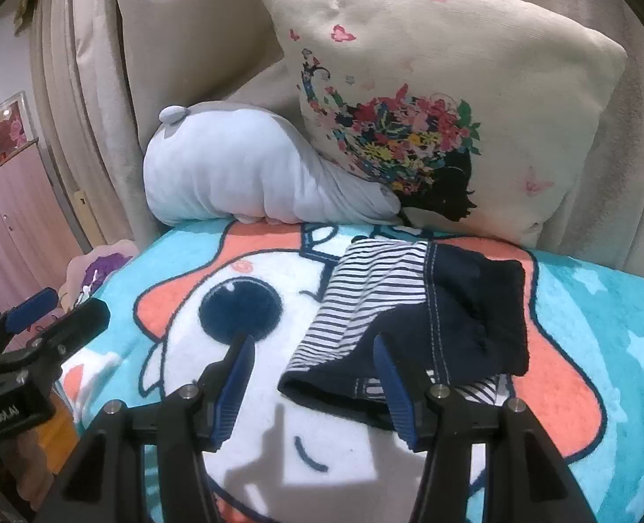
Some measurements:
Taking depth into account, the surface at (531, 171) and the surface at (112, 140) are 65.7 cm apart.
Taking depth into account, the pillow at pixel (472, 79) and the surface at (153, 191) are 48.0 cm apart.
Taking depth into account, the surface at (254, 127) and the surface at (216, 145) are 5.6 cm apart.
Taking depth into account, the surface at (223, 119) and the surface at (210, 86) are 13.4 cm apart.
